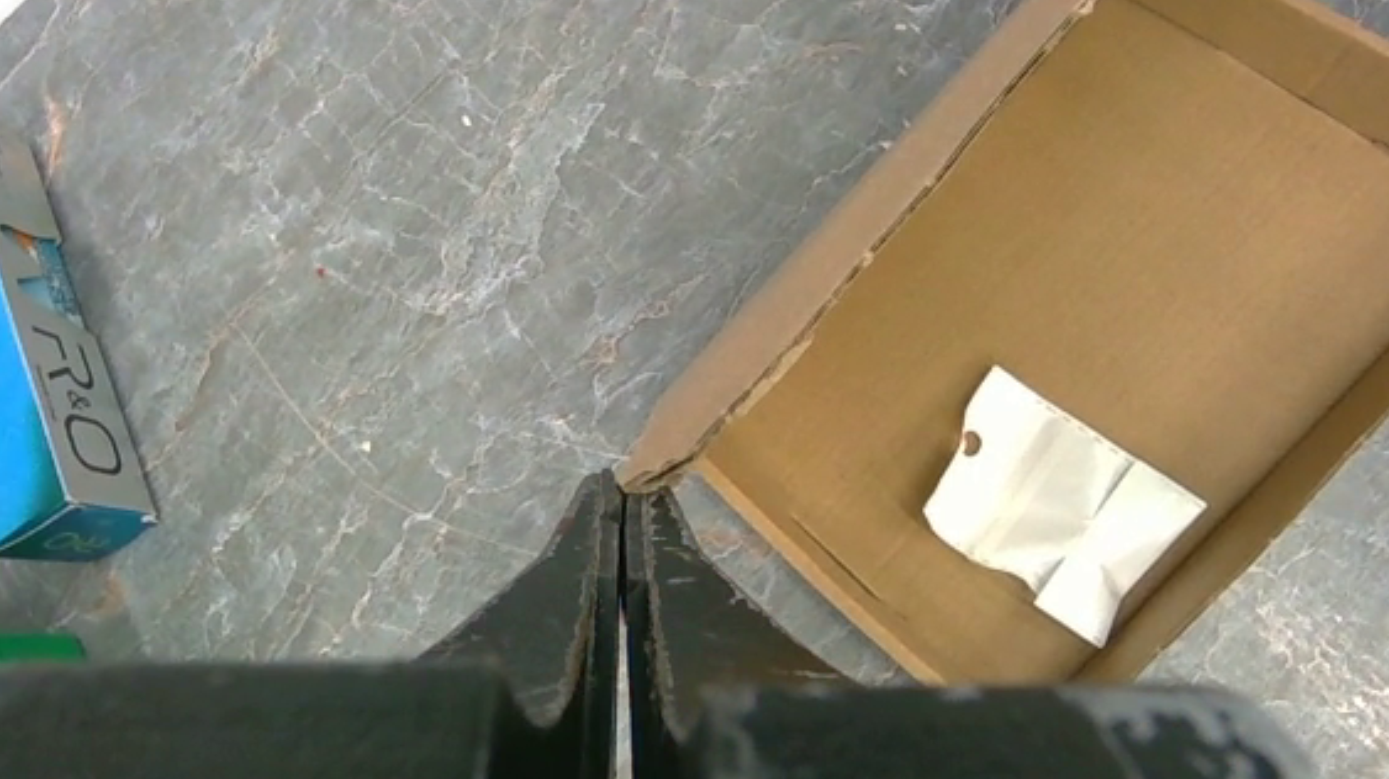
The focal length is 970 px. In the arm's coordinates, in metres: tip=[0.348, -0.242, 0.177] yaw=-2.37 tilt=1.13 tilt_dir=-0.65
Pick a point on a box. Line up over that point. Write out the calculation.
Box: at (50, 489)
Going straight down, the gripper lands at: (786, 556)
Gap right in the picture ~ -0.242 m
Gap up in the picture ~ 0.025 m
Picture right, in the arm's axes = (cos(yaw), sin(yaw)) = (cos(-2.37), sin(-2.37)) = (-0.717, -0.697)
Picture up, in the arm's axes = (-sin(yaw), cos(yaw)) = (0.697, -0.717)
Move = gap right * picture right + gap up * picture up = -0.242 * (-0.717, -0.697) + 0.025 * (0.697, -0.717) = (0.191, 0.151) m
Target = tip + move = (0.348, -0.242) + (0.191, 0.151) = (0.539, -0.091) m
Length of the move = sqrt(0.191**2 + 0.151**2) = 0.243 m
Lined up already (within 0.02 m)? 0.243 >= 0.02, so no
